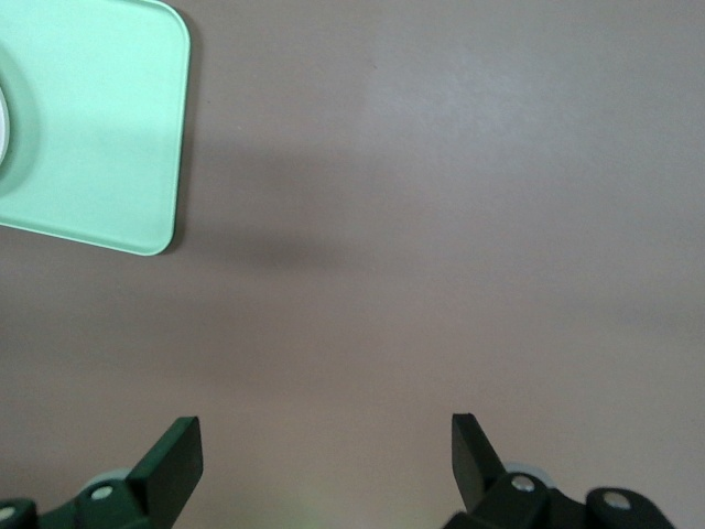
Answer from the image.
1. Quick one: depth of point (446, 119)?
44.1 cm
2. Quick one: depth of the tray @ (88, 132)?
46.3 cm
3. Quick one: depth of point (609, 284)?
48.7 cm
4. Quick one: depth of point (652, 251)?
47.2 cm
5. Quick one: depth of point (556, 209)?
46.3 cm
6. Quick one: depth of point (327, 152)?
45.8 cm
